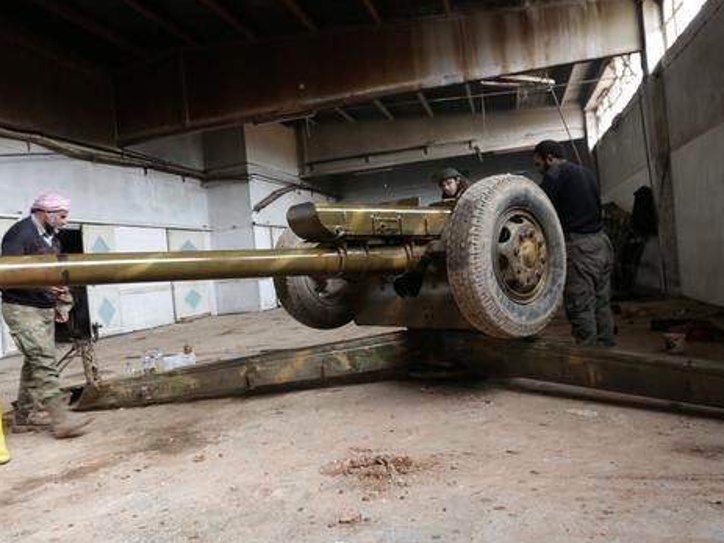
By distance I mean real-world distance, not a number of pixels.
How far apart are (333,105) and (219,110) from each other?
189cm

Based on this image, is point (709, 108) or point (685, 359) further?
point (709, 108)

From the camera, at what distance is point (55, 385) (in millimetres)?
4130

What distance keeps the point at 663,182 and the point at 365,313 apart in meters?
7.64

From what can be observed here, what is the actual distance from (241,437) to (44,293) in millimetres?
1709

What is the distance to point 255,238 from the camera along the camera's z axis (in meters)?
16.2

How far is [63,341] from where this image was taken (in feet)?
37.1

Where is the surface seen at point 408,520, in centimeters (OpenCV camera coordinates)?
(16, 90, 246)

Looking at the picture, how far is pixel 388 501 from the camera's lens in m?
2.65

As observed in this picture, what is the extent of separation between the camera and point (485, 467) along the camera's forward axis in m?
3.04

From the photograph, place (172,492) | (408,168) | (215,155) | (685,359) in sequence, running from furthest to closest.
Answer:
(408,168), (215,155), (685,359), (172,492)

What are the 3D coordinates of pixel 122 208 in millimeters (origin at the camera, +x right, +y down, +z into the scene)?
(-4818, -1255, 12478)

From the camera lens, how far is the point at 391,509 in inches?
101

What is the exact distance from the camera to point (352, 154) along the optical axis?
61.4ft

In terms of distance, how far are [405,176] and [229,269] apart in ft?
70.4

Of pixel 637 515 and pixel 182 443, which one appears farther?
pixel 182 443

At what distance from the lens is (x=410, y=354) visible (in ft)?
15.7

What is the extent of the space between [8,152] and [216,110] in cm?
336

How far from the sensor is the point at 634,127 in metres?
13.0

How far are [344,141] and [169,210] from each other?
642 centimetres

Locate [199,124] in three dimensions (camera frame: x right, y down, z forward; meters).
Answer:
(-2.73, -2.47, 10.50)

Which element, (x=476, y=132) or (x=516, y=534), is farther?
(x=476, y=132)

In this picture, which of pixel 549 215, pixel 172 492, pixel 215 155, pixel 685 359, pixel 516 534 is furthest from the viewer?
pixel 215 155
